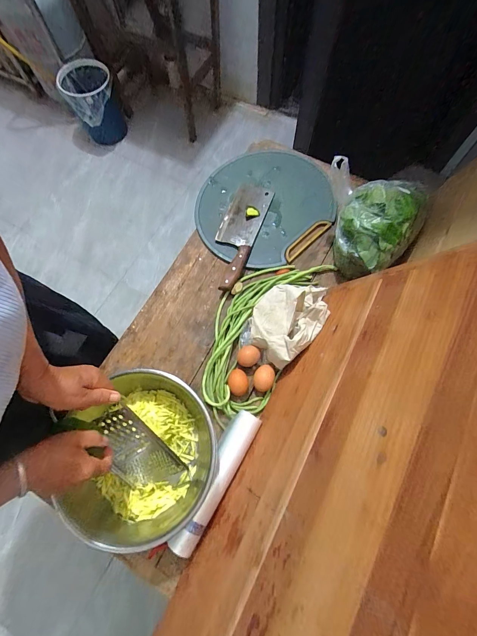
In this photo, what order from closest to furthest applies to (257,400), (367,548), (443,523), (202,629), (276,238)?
(443,523), (367,548), (202,629), (257,400), (276,238)

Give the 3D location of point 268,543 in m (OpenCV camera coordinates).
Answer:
(0.039, 0.289, 0.388)

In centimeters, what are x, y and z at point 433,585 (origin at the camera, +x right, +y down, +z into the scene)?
(14.6, 20.0, 22.5)

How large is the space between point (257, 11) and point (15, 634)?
2298 millimetres

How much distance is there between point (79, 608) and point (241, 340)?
1.160 metres

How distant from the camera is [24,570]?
1067mm

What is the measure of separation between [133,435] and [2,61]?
2268mm

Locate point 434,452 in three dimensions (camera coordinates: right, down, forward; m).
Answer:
(0.181, 0.124, 0.279)

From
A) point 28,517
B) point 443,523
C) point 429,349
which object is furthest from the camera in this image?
point 28,517

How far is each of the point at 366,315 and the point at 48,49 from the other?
1821 millimetres

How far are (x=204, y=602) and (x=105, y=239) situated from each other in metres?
1.416

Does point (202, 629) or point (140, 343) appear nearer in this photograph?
point (202, 629)

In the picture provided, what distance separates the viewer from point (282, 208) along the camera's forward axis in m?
0.744

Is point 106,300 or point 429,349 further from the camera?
point 106,300

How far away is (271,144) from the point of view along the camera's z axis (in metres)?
0.815

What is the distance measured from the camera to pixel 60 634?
999 millimetres

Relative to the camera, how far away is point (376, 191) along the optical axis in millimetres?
599

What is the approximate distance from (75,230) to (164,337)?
112.8 centimetres

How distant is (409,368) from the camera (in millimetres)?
356

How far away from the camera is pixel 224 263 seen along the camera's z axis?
2.324 feet

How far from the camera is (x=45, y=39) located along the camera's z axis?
4.341 ft

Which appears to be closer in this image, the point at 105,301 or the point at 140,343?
the point at 140,343

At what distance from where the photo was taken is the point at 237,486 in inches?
20.60
